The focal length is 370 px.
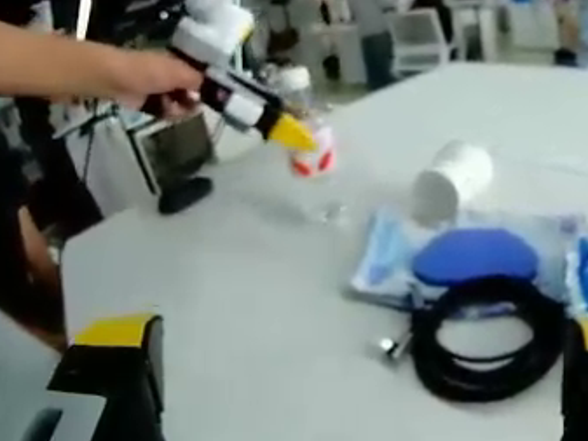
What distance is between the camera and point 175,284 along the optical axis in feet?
1.314

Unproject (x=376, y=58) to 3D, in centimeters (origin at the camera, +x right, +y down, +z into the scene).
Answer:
(74.6, -151.6, 315.8)

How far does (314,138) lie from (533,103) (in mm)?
486

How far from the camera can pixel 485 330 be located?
0.237 meters

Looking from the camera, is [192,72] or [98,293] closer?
[192,72]

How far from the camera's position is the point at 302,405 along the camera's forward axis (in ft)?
0.773

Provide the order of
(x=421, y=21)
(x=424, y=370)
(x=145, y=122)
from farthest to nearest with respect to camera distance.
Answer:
(x=421, y=21) → (x=145, y=122) → (x=424, y=370)

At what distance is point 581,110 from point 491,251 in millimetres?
448

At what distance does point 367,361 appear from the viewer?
0.253m

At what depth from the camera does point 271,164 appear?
64.0 cm

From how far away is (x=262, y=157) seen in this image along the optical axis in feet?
2.255

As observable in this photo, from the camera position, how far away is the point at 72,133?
1.598 m

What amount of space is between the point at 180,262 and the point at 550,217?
41.1cm

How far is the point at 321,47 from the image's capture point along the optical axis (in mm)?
4546

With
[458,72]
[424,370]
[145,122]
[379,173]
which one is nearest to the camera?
[424,370]

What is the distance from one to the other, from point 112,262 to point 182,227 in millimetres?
118

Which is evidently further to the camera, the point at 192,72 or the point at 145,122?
the point at 145,122

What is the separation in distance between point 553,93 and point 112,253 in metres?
0.873

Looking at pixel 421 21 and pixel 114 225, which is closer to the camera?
pixel 114 225

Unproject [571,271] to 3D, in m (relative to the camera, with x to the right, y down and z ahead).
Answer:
(0.196, 0.046, 0.212)

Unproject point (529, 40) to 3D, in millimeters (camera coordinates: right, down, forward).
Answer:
(2779, -2092, 3357)

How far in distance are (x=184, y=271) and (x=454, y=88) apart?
73.8 centimetres

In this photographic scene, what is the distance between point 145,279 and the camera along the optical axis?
42.4 centimetres
